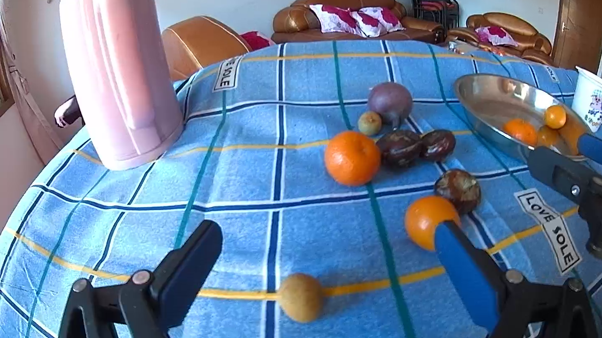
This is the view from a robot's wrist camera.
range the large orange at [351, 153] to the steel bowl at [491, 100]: 299 mm
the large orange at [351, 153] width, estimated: 45 mm
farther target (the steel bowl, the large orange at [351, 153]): the steel bowl
